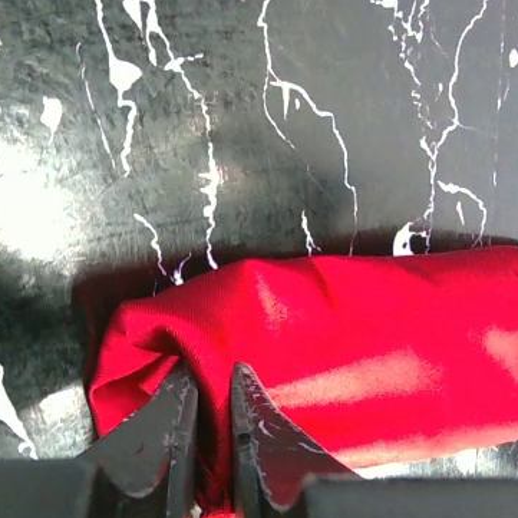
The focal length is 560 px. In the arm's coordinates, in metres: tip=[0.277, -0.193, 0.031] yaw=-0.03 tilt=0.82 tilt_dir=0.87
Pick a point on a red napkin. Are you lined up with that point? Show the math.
Red napkin: pixel (406, 358)
Spot straight below the gripper: (176, 350)
Error right in the picture ≈ 0.067 m
Error up in the picture ≈ -0.006 m
Picture right, in the arm's axes = (cos(yaw), sin(yaw)) = (cos(-0.03), sin(-0.03)) = (1.000, -0.030)
Picture up, in the arm's axes = (-sin(yaw), cos(yaw)) = (0.030, 1.000)
Move = error right × picture right + error up × picture up = 0.067 × (1.000, -0.030) + (-0.006) × (0.030, 1.000) = (0.067, -0.008) m
Goal = tip + move = (0.277, -0.193) + (0.067, -0.008) = (0.344, -0.201) m
Length of the move = √(0.067² + (-0.008)²) = 0.067 m
Lined up (within 0.02 m)? 0.067 ≥ 0.02, so no
